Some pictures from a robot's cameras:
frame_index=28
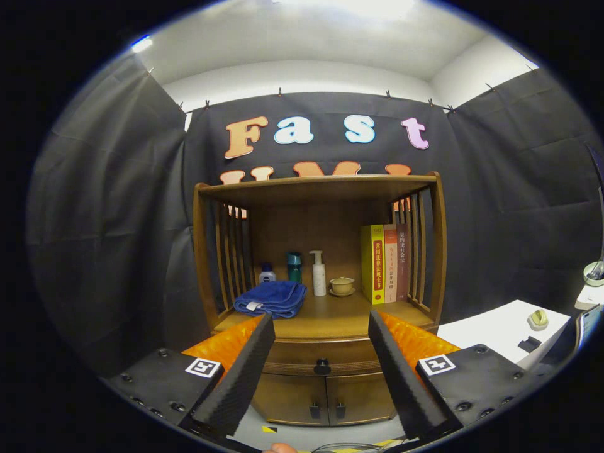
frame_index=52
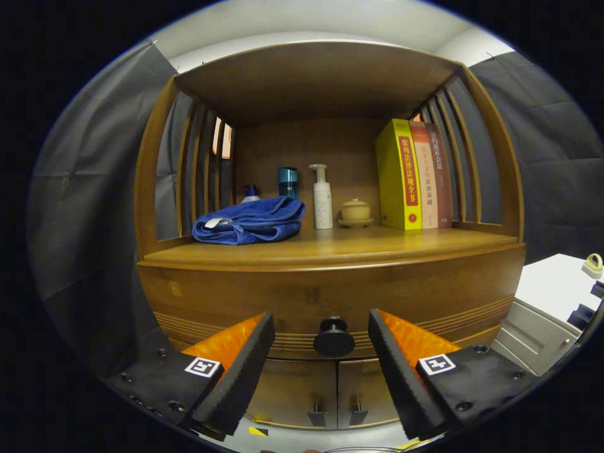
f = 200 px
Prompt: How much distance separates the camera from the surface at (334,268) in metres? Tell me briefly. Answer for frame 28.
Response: Approximately 0.834 m.

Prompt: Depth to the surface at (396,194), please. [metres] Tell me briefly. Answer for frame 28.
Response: Roughly 0.595 m from the viewpoint.

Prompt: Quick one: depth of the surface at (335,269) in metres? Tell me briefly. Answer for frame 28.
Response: 0.833 m from the camera.

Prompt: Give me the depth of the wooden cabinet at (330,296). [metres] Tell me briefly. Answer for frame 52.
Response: Somewhere near 0.226 m.

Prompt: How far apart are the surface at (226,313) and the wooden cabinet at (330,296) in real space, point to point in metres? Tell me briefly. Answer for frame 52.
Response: Just about 0.148 m.

